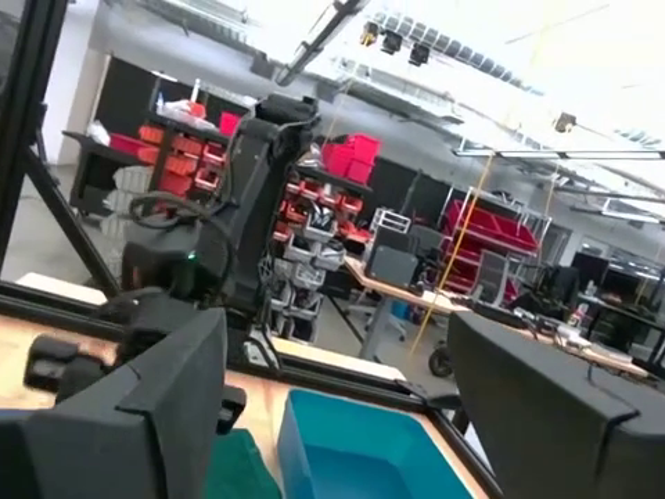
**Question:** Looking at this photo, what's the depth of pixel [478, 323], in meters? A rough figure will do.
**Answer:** Around 0.10 meters

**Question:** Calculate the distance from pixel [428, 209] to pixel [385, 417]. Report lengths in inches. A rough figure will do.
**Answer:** Around 188 inches

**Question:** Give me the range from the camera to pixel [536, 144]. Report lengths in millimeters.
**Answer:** Around 5085 millimeters

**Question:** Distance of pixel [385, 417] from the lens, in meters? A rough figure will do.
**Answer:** Around 0.59 meters

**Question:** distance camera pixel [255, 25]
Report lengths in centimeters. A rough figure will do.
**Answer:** Around 461 centimeters

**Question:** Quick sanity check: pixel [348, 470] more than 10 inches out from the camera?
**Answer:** Yes

